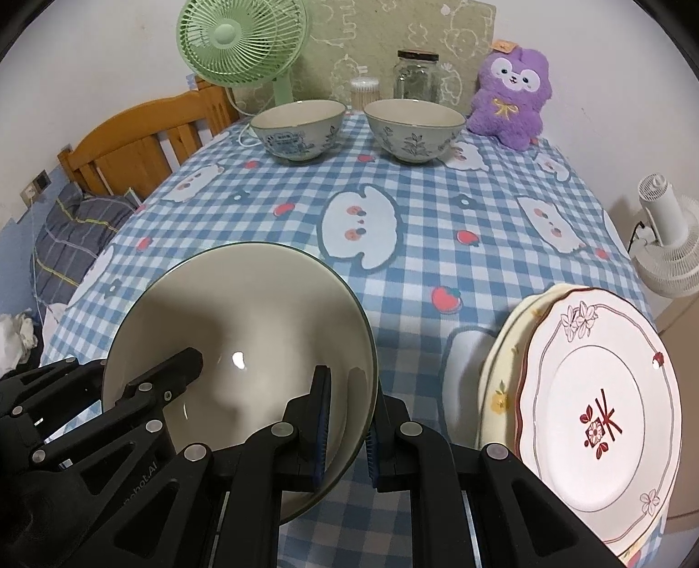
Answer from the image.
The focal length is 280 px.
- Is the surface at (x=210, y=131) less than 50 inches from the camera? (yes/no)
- yes
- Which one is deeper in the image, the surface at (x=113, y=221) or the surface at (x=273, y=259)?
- the surface at (x=113, y=221)
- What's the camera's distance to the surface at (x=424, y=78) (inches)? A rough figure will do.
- 15 inches
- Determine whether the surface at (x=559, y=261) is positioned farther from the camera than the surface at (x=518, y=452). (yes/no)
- yes
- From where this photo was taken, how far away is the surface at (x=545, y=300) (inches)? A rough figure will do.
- 6 inches
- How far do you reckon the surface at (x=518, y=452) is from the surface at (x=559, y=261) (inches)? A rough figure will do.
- 8 inches
